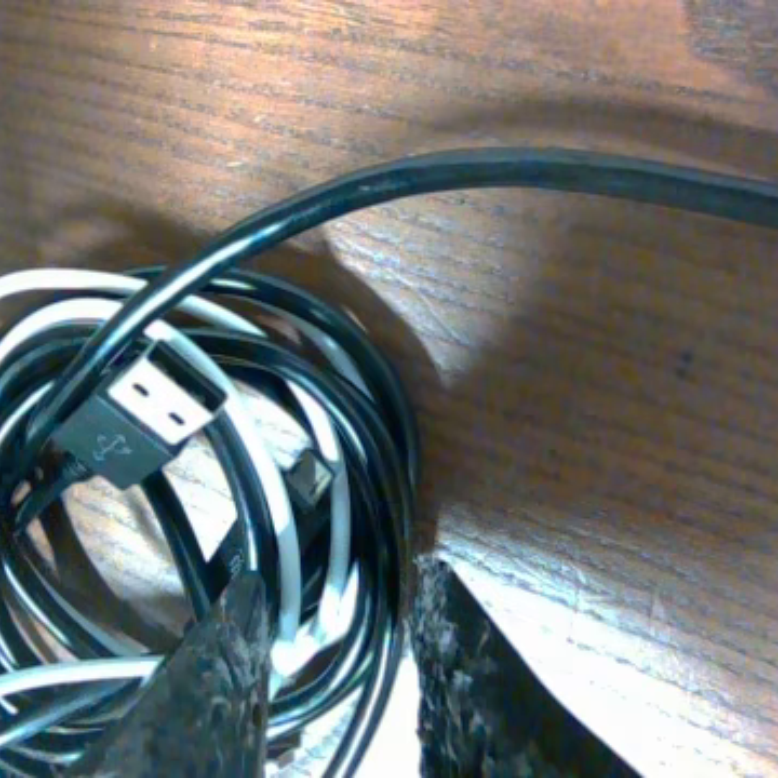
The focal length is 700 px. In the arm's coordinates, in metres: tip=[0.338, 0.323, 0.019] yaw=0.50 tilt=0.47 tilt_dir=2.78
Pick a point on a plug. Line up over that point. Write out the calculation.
Plug: pixel (126, 433)
Going straight down, the gripper lands at: (349, 609)
Offset right in the image ≈ -0.032 m
Offset up in the image ≈ 0.028 m
Image right, in the arm's axes = (cos(yaw), sin(yaw)) = (cos(0.50), sin(0.50)) = (0.878, 0.479)
Image up, in the arm's axes = (-sin(yaw), cos(yaw)) = (-0.479, 0.878)
Move = offset right * image right + offset up * image up = -0.032 * (0.878, 0.479) + 0.028 * (-0.479, 0.878) = (-0.042, 0.009) m
Target = tip + move = (0.338, 0.323) + (-0.042, 0.009) = (0.296, 0.332) m
Length of the move = sqrt((-0.042)^2 + 0.009^2) = 0.043 m
Lined up before the move (within 0.02 m)? 0.043 >= 0.02, so no
